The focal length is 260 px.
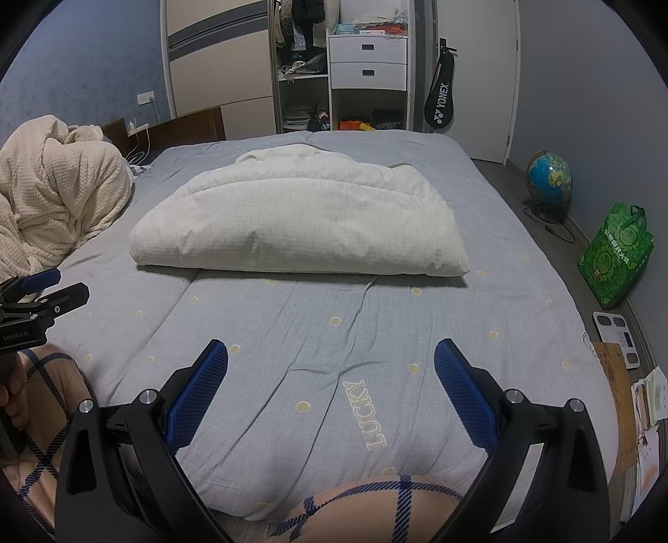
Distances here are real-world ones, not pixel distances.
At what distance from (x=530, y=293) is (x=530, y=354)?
11.3 cm

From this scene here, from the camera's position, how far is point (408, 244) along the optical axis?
313mm

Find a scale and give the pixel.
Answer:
[618,333]

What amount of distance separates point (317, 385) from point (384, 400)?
0.068 m

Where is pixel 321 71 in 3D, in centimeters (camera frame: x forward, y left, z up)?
(136.5, 7.9, 137.3)

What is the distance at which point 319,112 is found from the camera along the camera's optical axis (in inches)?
69.42

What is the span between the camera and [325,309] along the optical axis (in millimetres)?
316

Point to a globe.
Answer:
(547, 176)

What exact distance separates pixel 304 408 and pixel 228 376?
9.1 centimetres

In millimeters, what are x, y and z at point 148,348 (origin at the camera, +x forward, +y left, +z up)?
(267, 248, -103)

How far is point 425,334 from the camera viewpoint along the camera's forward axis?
0.912 feet

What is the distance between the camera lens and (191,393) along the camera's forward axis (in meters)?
0.073

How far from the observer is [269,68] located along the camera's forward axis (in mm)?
1259

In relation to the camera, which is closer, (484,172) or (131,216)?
(131,216)

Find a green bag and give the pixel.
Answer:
(616,255)

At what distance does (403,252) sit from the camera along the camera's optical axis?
313 millimetres

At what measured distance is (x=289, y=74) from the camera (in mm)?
1374

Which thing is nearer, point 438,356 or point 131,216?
point 438,356

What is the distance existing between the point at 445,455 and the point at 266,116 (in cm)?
189.5

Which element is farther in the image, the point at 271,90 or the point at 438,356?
the point at 271,90
